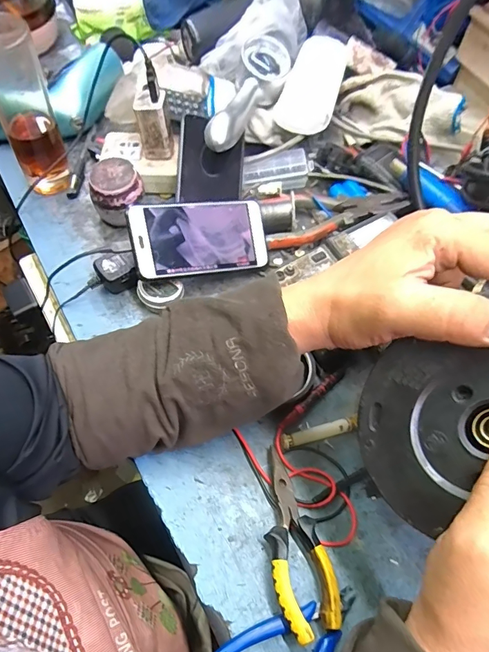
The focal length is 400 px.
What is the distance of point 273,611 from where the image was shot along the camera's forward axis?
286 mm

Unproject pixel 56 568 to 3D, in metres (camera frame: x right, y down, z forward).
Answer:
(-0.135, 0.174, 0.241)

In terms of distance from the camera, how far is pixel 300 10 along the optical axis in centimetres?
69.9

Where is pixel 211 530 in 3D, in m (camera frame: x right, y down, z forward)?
(-0.030, 0.186, 0.325)

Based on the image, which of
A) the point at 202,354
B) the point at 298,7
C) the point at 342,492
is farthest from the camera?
the point at 298,7

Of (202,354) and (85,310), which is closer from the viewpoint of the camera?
(202,354)

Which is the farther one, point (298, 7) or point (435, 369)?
point (298, 7)

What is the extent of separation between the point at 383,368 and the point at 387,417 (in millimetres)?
32

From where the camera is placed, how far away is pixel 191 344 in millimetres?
298

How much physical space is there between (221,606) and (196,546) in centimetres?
5.3

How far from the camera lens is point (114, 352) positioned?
312 millimetres

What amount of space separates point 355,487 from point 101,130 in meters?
0.58

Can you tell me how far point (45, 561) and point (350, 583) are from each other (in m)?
0.25

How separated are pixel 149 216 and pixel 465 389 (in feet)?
1.15

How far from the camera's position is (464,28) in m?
0.67

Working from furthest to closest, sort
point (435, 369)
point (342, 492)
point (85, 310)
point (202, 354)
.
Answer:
point (85, 310), point (342, 492), point (202, 354), point (435, 369)

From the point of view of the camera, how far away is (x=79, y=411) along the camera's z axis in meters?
0.30

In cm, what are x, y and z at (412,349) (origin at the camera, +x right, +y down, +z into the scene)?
(9.9, 2.0, 25.6)

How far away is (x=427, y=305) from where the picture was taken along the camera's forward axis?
231 mm

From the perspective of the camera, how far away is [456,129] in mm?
612

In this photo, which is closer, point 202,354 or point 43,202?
point 202,354

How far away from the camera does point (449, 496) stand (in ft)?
0.79

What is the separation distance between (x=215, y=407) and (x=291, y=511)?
0.12 m
